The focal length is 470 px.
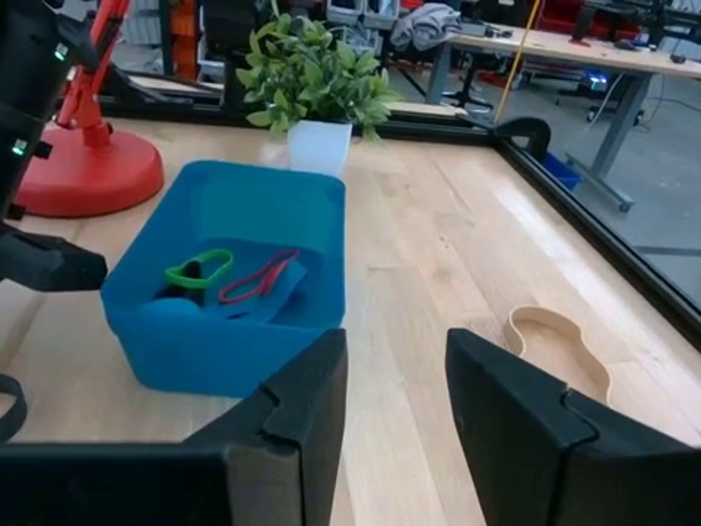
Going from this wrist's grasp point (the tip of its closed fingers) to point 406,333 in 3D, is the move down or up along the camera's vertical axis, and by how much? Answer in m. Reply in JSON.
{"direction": "down", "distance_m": 0.032}

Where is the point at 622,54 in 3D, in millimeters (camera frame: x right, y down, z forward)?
(1419, -1085, 2456)

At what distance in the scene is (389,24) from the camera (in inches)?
82.02

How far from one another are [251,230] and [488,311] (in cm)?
21.0

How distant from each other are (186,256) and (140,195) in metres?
0.106

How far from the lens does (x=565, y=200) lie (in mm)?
554

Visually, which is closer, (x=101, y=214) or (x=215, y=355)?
(x=215, y=355)

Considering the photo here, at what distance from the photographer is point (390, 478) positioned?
0.818 ft

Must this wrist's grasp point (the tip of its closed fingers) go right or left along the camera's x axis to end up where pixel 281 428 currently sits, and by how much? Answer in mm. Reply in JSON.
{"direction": "left", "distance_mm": 19}

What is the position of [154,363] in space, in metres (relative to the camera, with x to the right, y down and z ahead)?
(-0.109, 0.055, 0.259)

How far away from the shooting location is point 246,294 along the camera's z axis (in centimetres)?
34.3

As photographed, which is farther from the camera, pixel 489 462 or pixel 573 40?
pixel 573 40

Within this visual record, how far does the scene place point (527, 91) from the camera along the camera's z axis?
448.5 cm

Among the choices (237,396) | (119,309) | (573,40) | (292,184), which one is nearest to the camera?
(119,309)

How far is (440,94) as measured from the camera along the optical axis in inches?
99.24

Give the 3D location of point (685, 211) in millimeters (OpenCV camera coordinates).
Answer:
(2005, -310, 2812)

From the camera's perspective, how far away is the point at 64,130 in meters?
0.475

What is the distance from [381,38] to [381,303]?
2.139m

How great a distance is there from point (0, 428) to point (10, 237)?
0.321 ft

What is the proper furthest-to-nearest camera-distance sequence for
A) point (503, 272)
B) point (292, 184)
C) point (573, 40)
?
point (573, 40), point (503, 272), point (292, 184)

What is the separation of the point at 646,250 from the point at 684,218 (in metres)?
0.660

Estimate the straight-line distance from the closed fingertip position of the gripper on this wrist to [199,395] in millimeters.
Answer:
202

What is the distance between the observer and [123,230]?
402 mm

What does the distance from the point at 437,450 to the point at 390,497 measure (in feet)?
0.137

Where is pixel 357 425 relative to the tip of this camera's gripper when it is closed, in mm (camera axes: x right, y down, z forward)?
(-6, 75, 165)

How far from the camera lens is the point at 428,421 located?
0.933ft

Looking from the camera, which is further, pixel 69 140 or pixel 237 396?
pixel 69 140
